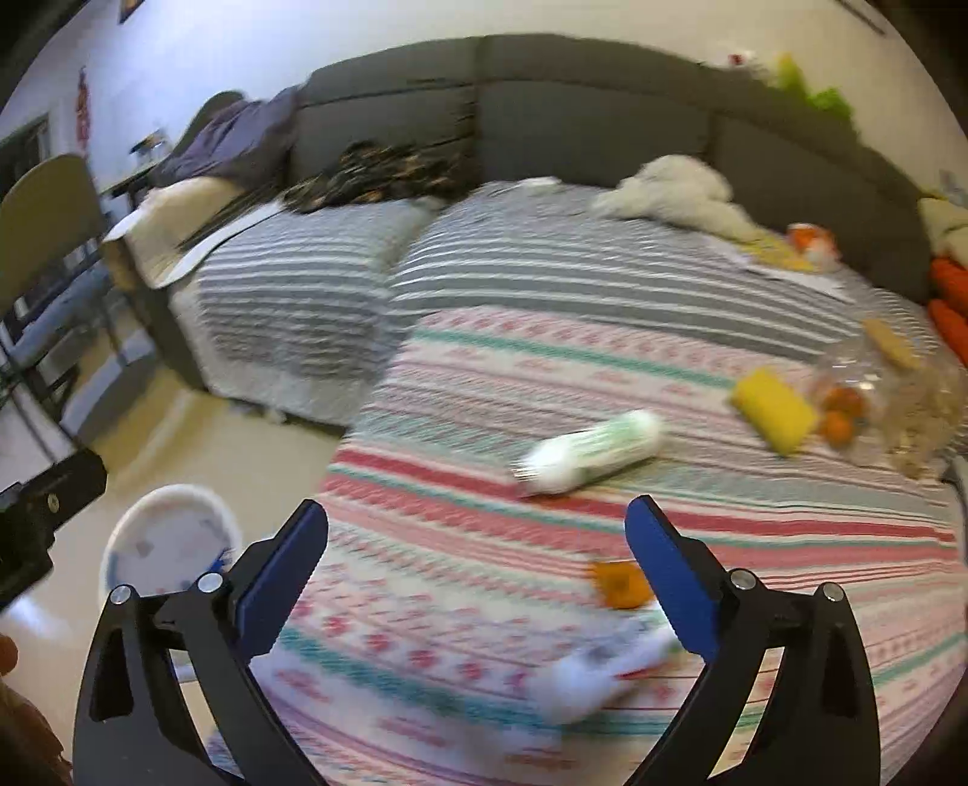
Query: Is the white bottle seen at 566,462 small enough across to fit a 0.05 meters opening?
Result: yes
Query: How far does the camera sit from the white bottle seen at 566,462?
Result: 0.24 meters
